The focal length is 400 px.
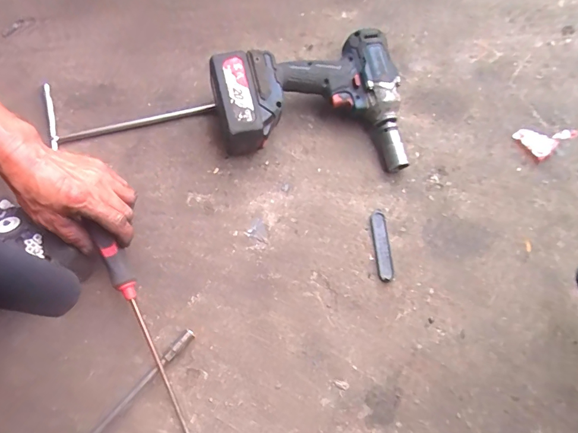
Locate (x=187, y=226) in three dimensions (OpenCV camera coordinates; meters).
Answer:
(-0.131, 0.013, 0.519)

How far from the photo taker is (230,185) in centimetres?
54.1

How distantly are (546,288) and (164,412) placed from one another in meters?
0.49

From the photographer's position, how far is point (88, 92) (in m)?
0.58

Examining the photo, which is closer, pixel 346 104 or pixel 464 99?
pixel 346 104

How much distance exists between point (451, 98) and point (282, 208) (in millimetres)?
320

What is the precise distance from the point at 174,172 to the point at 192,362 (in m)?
0.24

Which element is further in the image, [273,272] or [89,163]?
[273,272]

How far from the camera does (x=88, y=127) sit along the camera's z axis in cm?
55.2

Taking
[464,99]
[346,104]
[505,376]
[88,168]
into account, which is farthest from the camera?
[464,99]

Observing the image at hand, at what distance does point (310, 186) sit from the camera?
55.1 centimetres

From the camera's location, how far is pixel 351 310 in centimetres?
49.3

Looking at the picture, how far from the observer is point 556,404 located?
0.47 m

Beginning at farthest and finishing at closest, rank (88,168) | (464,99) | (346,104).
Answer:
(464,99) > (346,104) > (88,168)

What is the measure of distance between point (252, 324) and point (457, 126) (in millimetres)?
401

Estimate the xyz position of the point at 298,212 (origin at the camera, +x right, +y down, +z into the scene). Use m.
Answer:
(0.013, -0.005, 0.534)

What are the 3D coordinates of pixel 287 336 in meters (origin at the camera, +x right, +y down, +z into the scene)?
(-0.002, 0.142, 0.476)

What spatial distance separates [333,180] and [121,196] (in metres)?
0.27

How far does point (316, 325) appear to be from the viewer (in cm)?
48.4

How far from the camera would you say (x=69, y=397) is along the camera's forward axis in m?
0.45

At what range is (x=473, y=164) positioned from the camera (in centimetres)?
57.0

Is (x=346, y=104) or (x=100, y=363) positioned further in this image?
(x=346, y=104)

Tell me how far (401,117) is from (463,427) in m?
0.41
